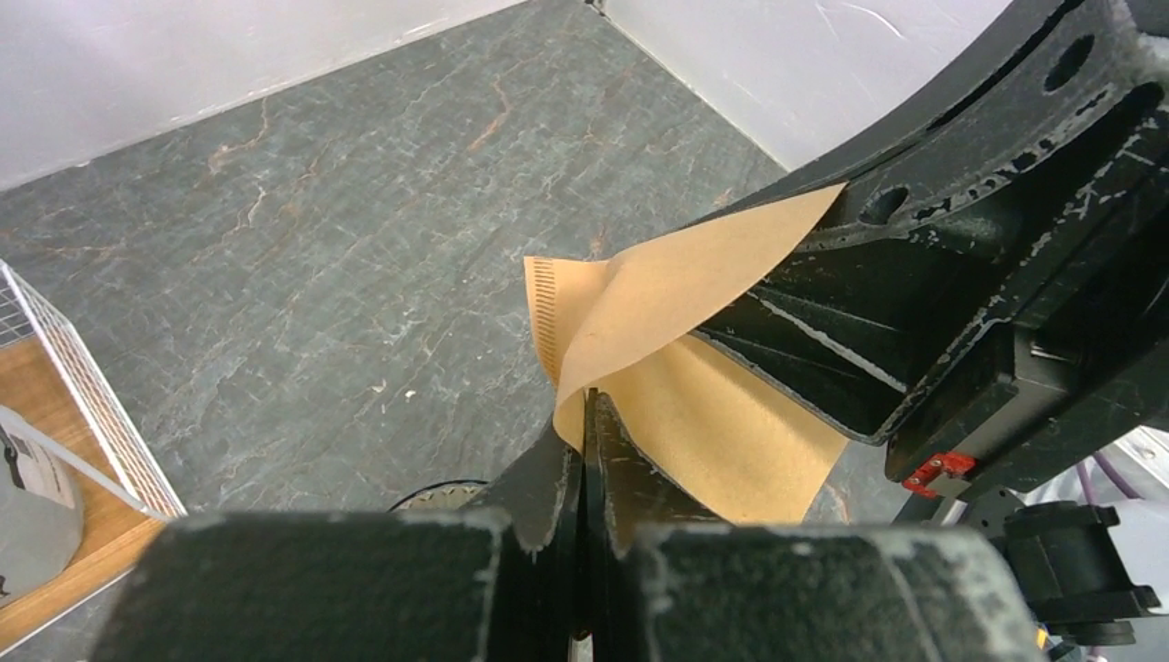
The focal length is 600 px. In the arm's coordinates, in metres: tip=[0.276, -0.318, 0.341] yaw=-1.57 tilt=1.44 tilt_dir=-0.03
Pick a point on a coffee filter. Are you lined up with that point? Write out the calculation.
Coffee filter: pixel (691, 316)
Spot straight below the gripper: (586, 406)
Gap right in the image ≈ 0.015 m
Gap up in the image ≈ 0.004 m
Image right, in the arm's axes = (cos(yaw), sin(yaw)) = (cos(-1.57), sin(-1.57)) = (0.001, -1.000)
Image up, in the arm's axes = (-sin(yaw), cos(yaw)) = (1.000, 0.001)
Move = gap right × image right + gap up × image up = 0.015 × (0.001, -1.000) + 0.004 × (1.000, 0.001) = (0.004, -0.015) m
Target = tip + move = (0.276, -0.318) + (0.004, -0.015) = (0.280, -0.333) m
Length of the move = √(0.004² + (-0.015)²) = 0.016 m
Lined up (within 0.02 m)? 0.016 < 0.02, so yes
